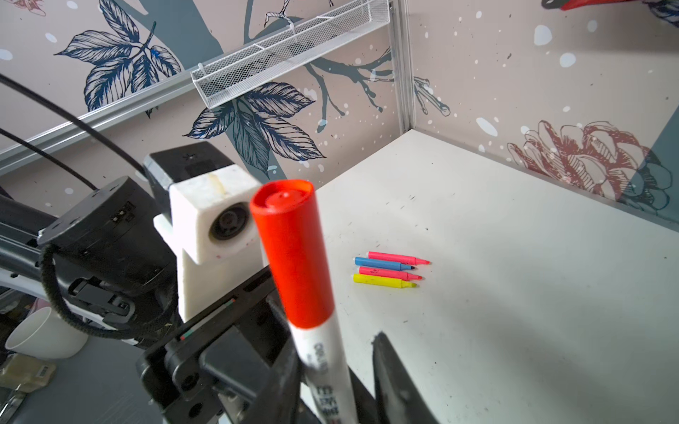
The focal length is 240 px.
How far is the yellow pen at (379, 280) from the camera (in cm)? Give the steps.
Real size ≈ 12.0 cm
Opposite edges: (352, 278), (417, 285)
Size in pixels = √((417 − 352)² + (285 − 278)²) = 65 px
Distance from the camera = focal length × real size ÷ size in pixels = 240 × 12.0 ÷ 65 = 44.3 cm
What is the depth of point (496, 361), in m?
0.33
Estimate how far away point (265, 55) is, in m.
0.52
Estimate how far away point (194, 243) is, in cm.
9.0
